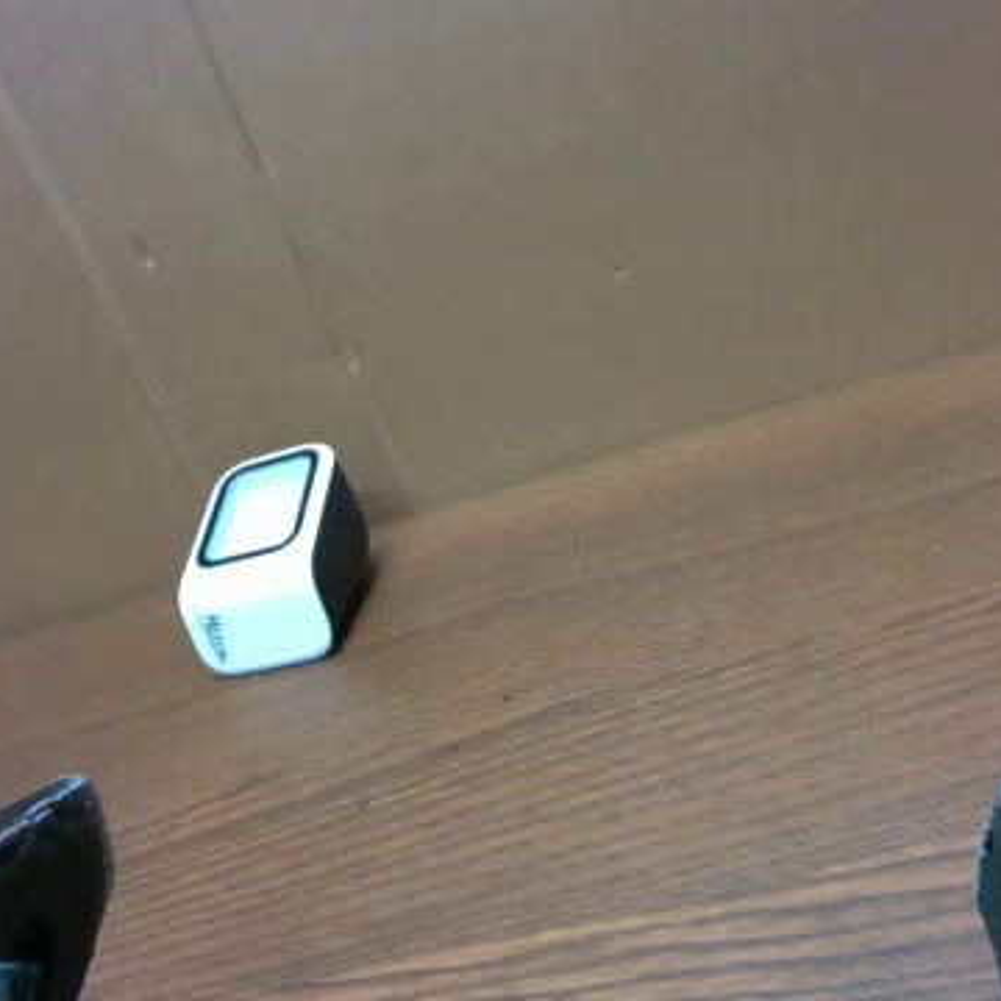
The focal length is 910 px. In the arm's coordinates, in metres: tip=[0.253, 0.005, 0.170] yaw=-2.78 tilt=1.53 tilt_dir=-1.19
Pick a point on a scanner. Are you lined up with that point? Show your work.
Scanner: at (268, 560)
Going straight down, the gripper lands: below the picture
Gap right in the picture ≈ -0.209 m
Gap up in the picture ≈ 0.367 m
Picture right, in the arm's axes = (cos(yaw), sin(yaw)) = (cos(-2.78), sin(-2.78)) = (-0.935, -0.354)
Picture up, in the arm's axes = (-sin(yaw), cos(yaw)) = (0.354, -0.935)
Move = gap right × picture right + gap up × picture up = -0.209 × (-0.935, -0.354) + 0.367 × (0.354, -0.935) = (0.325, -0.269) m
Target = tip + move = (0.253, 0.005) + (0.325, -0.269) = (0.578, -0.264) m
Length of the move = √(0.325² + (-0.269)²) = 0.422 m
Lined up (within 0.02 m)? 0.422 ≥ 0.02, so no
